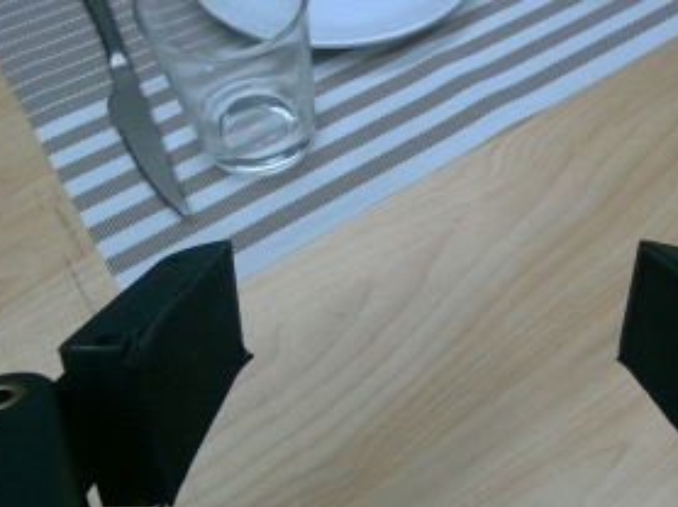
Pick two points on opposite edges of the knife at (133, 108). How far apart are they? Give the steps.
True size ≈ 2.2 cm
Edge pixels: (110, 118), (147, 103)
Size in the image = sqrt((147 - 110)^2 + (118 - 103)^2) = 40 px
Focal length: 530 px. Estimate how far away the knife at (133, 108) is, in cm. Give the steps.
Distance = focal length * true size / size in the image = 530 * 2.2 / 40 = 29.1 cm
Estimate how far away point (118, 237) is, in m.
0.27
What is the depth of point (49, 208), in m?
0.28
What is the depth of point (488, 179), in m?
0.29
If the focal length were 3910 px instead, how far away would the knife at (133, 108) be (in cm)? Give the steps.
Distance = focal length * true size / size in the image = 3910 * 2.2 / 40 = 215.1 cm
